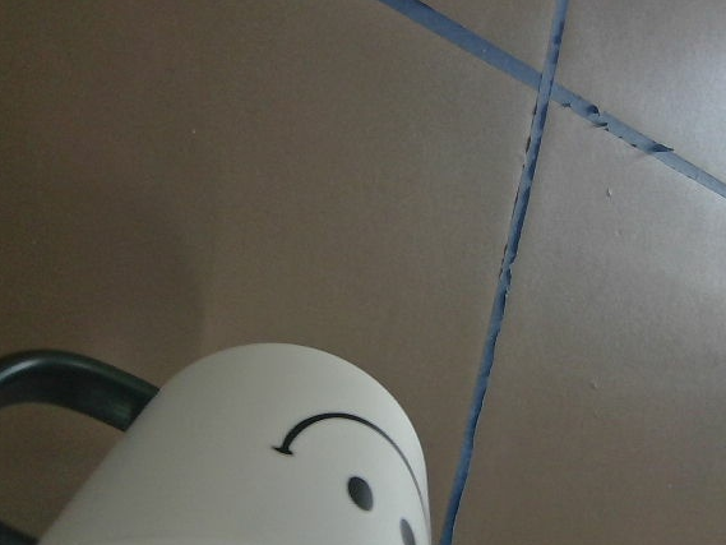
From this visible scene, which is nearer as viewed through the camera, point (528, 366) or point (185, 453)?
point (185, 453)

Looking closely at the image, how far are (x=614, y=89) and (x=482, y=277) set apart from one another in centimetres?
15.4

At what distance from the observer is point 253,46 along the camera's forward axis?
23.0 cm

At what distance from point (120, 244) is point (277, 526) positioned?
153 millimetres

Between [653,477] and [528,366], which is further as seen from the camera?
[653,477]

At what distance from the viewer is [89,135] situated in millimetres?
203

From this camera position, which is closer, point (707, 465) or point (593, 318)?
point (593, 318)

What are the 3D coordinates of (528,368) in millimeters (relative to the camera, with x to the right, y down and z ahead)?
(98, 56, 348)

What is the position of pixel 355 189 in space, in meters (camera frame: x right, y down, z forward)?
(-0.003, -0.037, 0.265)

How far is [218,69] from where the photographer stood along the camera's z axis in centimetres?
22.4

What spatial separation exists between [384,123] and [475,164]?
0.198ft

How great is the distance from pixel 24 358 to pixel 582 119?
314mm

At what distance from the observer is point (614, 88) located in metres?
0.36

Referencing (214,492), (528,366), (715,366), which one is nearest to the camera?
(214,492)

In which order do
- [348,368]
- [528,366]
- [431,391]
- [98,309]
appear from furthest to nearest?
1. [528,366]
2. [431,391]
3. [98,309]
4. [348,368]

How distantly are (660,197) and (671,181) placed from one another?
18 mm

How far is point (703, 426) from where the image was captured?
483mm

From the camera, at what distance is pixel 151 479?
0.10 metres

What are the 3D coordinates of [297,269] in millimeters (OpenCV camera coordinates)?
(-28, -1, 254)

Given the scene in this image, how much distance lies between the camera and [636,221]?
1.288 feet

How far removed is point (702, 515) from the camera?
0.50 metres

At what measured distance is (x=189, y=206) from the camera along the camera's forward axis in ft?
0.74

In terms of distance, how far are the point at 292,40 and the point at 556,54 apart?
0.17 meters
